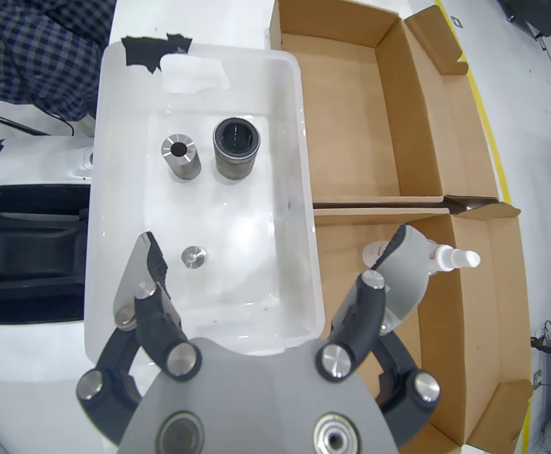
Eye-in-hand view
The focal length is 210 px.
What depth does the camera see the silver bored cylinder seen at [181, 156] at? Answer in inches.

9.1 in

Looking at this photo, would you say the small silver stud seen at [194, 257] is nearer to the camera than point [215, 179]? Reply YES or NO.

YES

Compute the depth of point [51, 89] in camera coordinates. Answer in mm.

392 mm

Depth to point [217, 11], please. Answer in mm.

326 mm

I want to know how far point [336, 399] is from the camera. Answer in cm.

5.0 cm

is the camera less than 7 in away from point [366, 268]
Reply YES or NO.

NO

